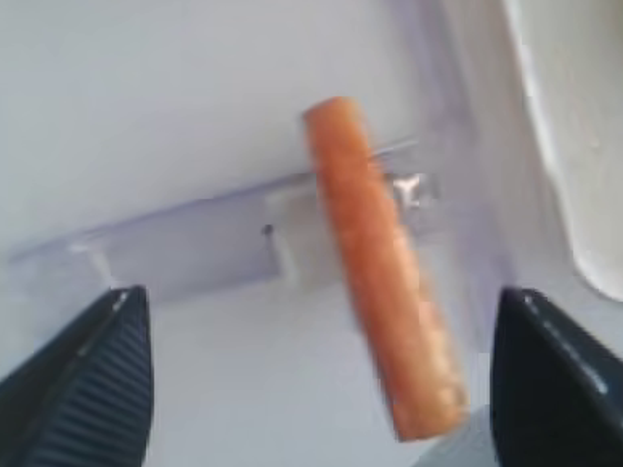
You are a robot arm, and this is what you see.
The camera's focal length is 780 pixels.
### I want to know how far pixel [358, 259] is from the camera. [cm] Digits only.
18.1

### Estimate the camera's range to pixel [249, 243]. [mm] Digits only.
276

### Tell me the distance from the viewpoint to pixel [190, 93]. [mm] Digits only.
259

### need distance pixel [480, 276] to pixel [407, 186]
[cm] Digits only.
4.4

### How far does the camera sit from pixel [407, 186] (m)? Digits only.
0.274

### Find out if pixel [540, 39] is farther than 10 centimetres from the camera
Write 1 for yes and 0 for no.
1

